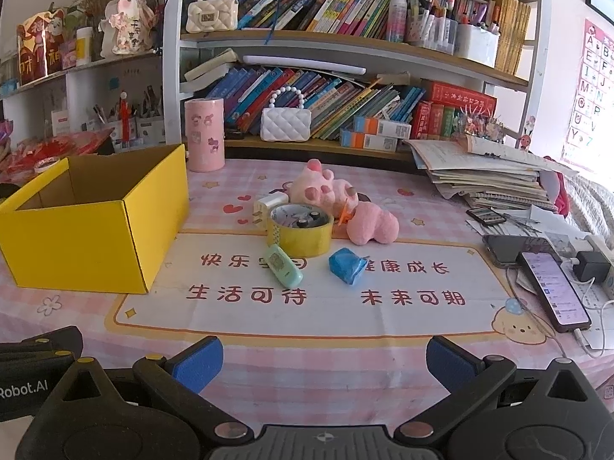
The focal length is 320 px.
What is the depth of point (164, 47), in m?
0.567
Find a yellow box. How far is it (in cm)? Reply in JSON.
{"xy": [96, 224], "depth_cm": 26.6}
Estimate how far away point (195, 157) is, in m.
0.638
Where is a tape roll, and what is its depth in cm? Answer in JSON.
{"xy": [309, 241], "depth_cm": 40.7}
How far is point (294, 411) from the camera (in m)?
0.241
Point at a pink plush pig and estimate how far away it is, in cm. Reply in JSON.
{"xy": [371, 222], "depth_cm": 44.2}
